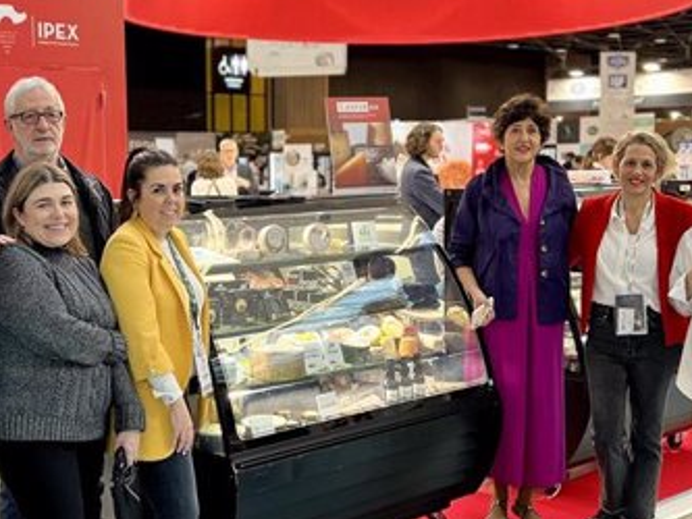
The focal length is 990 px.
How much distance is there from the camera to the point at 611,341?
11.8 ft

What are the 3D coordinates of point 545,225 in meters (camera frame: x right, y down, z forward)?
(0.68, -0.12, 3.57)

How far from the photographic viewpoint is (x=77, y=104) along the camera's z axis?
4.90m

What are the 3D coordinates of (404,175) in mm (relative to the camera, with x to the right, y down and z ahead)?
(329, -493, 5872)

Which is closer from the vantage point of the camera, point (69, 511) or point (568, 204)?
point (69, 511)

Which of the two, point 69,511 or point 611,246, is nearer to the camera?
point 69,511

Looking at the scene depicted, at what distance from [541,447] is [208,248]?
1400 mm

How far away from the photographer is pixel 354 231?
3569 millimetres

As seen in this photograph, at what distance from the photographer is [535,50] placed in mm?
30436

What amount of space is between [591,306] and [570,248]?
0.72ft

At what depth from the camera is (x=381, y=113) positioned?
920 centimetres

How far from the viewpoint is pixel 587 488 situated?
14.4 ft

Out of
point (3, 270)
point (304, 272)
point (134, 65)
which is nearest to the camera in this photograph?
point (3, 270)

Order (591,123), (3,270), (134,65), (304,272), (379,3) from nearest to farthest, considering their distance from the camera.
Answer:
(3,270)
(304,272)
(379,3)
(591,123)
(134,65)

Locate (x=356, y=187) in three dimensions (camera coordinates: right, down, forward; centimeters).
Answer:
(8, -61, 846)

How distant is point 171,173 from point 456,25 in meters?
2.92

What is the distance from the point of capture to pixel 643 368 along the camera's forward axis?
11.8ft

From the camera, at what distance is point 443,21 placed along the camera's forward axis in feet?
16.7

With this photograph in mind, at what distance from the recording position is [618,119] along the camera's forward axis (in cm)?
1045

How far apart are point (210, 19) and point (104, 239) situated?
2.35 metres

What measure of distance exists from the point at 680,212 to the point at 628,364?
557 millimetres

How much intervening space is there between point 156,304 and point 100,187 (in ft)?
1.48

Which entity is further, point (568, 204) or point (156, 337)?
point (568, 204)
